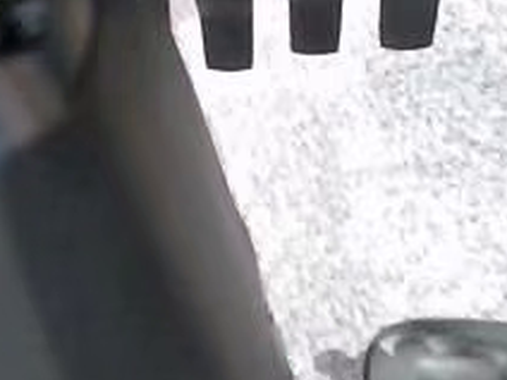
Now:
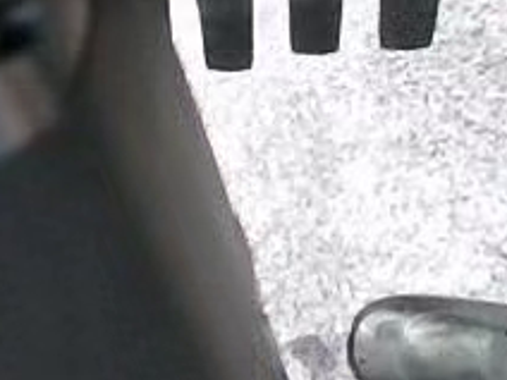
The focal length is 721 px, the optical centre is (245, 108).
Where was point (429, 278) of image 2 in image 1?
[441, 300]
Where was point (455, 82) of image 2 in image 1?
[457, 103]
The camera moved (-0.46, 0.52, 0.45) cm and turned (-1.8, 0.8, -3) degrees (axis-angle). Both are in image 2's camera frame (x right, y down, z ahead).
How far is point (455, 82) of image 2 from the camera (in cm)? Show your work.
Same point in image 1: (457, 103)
Lens distortion: small
Without the rotation = (457, 103) rotated by (1.8, -0.8, 3) degrees = (447, 91)
Parallax in y = 91 - 82 = 9 px, too small to triangulate
Depth ≈ 47.2 cm
